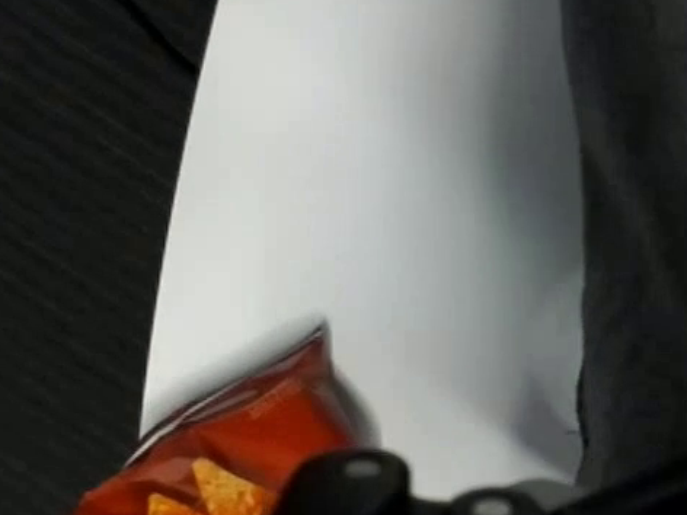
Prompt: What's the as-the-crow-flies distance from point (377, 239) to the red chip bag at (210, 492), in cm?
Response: ~9.3 centimetres

